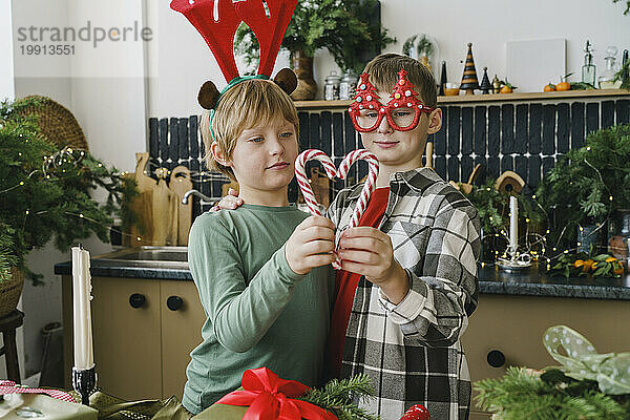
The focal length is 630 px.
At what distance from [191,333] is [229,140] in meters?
1.47

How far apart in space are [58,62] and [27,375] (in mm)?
1479

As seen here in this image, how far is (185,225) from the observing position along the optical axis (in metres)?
2.91

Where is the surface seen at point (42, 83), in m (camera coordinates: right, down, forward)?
(-1.27, -0.59, 2.97)

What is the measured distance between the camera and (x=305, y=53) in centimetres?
268

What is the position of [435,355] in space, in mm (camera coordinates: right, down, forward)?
(219, 265, 1156)

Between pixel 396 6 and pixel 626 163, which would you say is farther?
pixel 396 6

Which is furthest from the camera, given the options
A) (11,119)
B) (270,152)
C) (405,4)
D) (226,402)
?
(405,4)

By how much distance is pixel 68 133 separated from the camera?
2941 millimetres

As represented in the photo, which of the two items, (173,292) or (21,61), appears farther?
(21,61)

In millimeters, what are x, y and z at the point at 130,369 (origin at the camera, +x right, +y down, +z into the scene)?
(-715, 617, 2461)

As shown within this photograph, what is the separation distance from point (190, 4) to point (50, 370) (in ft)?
7.60

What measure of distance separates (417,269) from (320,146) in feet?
5.98

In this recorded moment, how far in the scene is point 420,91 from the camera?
1.18 metres

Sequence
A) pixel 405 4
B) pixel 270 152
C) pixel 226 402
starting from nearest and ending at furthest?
pixel 226 402 → pixel 270 152 → pixel 405 4

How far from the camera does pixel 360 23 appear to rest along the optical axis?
2.63 metres

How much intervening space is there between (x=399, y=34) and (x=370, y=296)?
1830 millimetres

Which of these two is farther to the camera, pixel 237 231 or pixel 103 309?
pixel 103 309

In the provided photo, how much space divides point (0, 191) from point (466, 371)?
1.56 meters

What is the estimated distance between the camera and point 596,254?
7.50 feet

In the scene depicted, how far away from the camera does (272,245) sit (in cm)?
105

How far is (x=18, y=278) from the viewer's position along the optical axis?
7.13ft

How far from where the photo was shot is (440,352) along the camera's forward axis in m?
1.16
